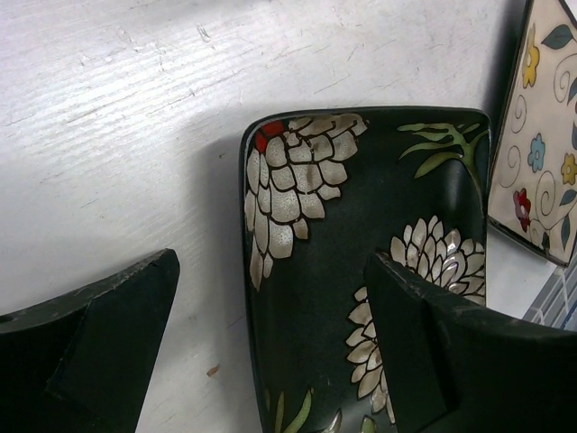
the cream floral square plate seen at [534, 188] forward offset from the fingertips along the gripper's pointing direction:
0.151 meters
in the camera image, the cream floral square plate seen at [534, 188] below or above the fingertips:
above
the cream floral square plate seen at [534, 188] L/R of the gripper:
right
